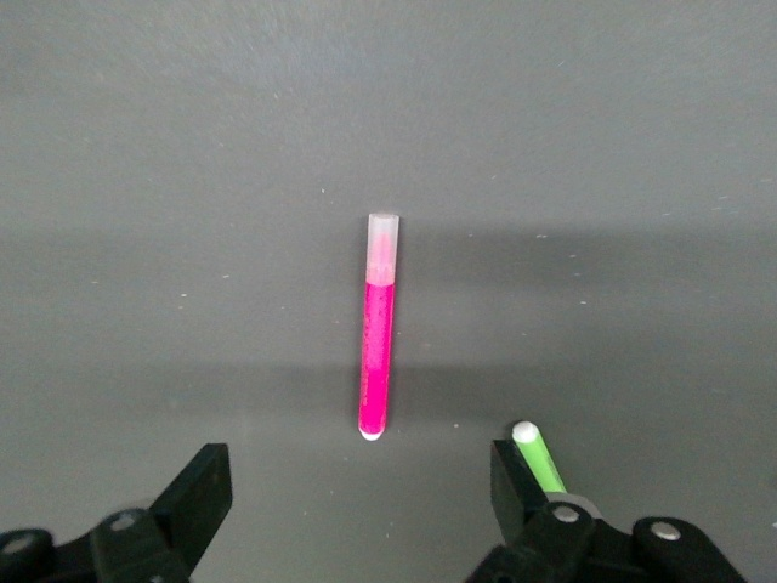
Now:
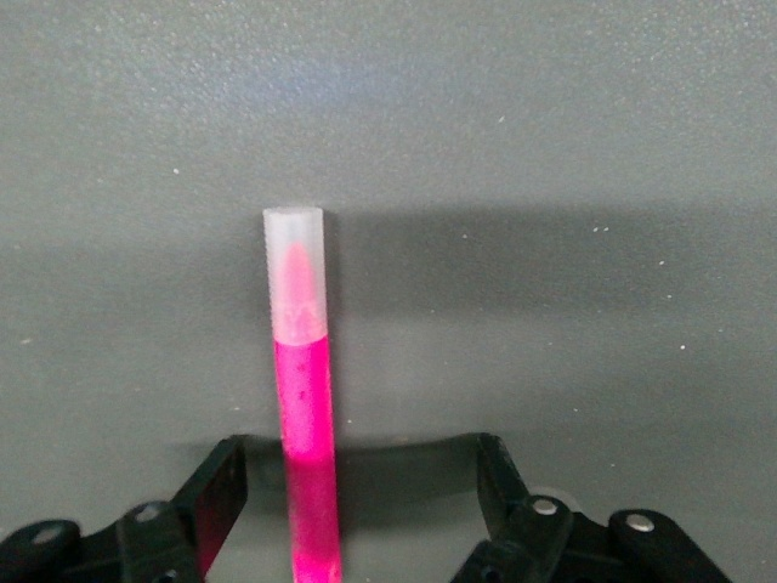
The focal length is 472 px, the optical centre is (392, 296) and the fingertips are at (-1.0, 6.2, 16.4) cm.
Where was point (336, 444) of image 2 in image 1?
[391, 358]
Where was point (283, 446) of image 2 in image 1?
[363, 347]
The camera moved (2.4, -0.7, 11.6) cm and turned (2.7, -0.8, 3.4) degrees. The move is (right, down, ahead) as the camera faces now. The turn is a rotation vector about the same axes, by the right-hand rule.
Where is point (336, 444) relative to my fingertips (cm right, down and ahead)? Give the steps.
Match in image 1: (391, 358)
Lens distortion: small
Corrected for the turn = (391, 358) rotated by (-2.7, 0.8, -3.4) degrees = (402, 381)
Parallax in x = 402 - 336 = 66 px
Pixels from centre = 402 - 392 = 10 px
Depth = (focal length · move right - pixels from centre · move ahead) / parallax = (472 · 2.4 - 10 · 11.6) / 66 = (1132.8 - 116) / 66 = 1016.8 / 66 = 15.4 cm
Right of the camera = (x - centre x) · depth / focal length = (336 - 392) · 15.4 / 472 = -1.8 cm
Down from the camera = (y - centre y) · depth / focal length = (444 - 296) · 15.4 / 472 = 4.8 cm
From the fingertips = (right, down, depth) - fingertips = (-1.8, 4.8, 15.4) - (-1.0, 6.2, 16.4) = (-0.8, -1.4, -1.0) cm
Between the fingers? maybe
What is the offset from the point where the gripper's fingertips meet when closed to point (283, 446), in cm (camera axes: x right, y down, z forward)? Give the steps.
Match in image 1: (363, 347)
Lens distortion: small
Corrected for the turn = (363, 347) rotated by (-2.7, 0.8, -3.4) degrees = (373, 371)
Parallax in x = 373 - 283 = 90 px
Pixels from centre = 373 - 392 = -19 px
Depth = (focal length · move right - pixels from centre · move ahead) / parallax = (472 · 2.4 - (-19) · 11.6) / 90 = (1132.8 - (-220.4)) / 90 = 1353.2 / 90 = 15.0 cm
Right of the camera = (x - centre x) · depth / focal length = (283 - 392) · 15.0 / 472 = -3.5 cm
Down from the camera = (y - centre y) · depth / focal length = (446 - 296) · 15.0 / 472 = 4.8 cm
From the fingertips = (right, down, depth) - fingertips = (-3.5, 4.8, 15.0) - (-1.0, 6.2, 16.4) = (-2.5, -1.4, -1.4) cm
Between the fingers? maybe
